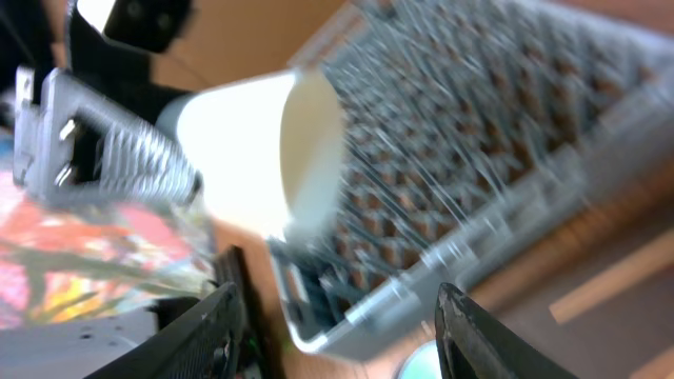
depth at the point at (x=510, y=43): 18.5 inches.
depth at the point at (x=632, y=324): 11.1 inches.
depth at the point at (x=26, y=96): 6.3 inches.
depth at the point at (x=512, y=252): 13.8 inches.
depth at the point at (x=520, y=16): 18.7 inches.
